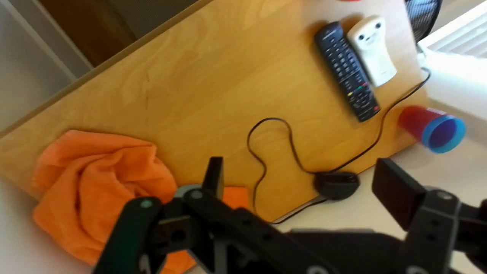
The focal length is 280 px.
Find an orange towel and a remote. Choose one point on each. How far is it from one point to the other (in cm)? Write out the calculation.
Orange towel: at (100, 169), depth ≈ 49.7 cm
Remote: at (339, 55), depth ≈ 49.9 cm
Difference across the image ≈ 47.1 cm
Depth difference = 49.9 − 49.7 = 0.2 cm
Total distance = √(difference across the image² + depth difference²) = √(47.1² + 0.2²) = 47.1 cm
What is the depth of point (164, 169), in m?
0.537
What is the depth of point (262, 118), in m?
0.553
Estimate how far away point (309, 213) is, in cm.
65.6
